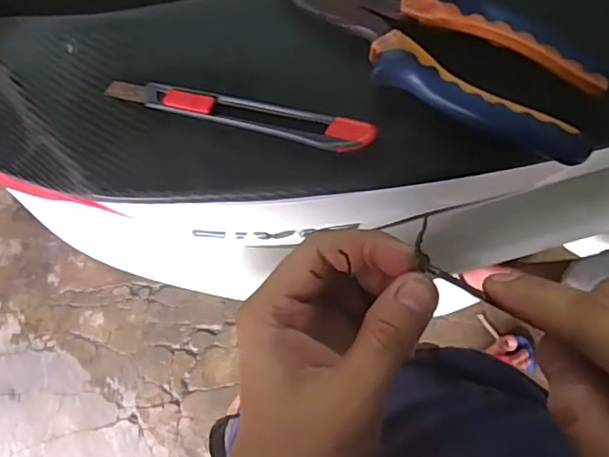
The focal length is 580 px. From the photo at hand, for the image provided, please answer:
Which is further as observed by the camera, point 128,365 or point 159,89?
point 128,365

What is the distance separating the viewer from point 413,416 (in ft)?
1.12

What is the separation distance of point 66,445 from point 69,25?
138.2 centimetres

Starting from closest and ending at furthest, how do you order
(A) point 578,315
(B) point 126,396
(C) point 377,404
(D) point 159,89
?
(A) point 578,315 < (C) point 377,404 < (D) point 159,89 < (B) point 126,396

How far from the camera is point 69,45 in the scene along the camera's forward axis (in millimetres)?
339

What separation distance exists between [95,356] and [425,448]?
1283 millimetres

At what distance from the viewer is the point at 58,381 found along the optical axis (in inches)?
56.35

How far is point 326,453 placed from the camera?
0.784 ft

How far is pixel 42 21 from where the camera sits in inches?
13.31

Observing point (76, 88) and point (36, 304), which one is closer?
point (76, 88)

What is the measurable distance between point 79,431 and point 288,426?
1.39m

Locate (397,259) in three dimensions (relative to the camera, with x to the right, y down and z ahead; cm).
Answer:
(4.0, 1.3, 25.0)

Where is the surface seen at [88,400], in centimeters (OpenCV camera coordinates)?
(-55.0, 43.8, 143.1)

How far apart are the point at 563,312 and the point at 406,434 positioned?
14.9cm

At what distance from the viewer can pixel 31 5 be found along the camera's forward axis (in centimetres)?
37.6

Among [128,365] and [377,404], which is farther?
[128,365]

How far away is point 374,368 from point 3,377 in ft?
4.87

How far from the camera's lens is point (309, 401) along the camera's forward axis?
0.24 m

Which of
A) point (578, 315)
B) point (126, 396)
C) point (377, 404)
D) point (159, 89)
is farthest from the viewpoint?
point (126, 396)

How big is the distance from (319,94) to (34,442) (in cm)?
146.2

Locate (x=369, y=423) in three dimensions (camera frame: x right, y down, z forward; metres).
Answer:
(0.027, 0.081, 0.241)

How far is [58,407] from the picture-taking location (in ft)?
4.71

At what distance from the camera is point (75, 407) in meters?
1.43
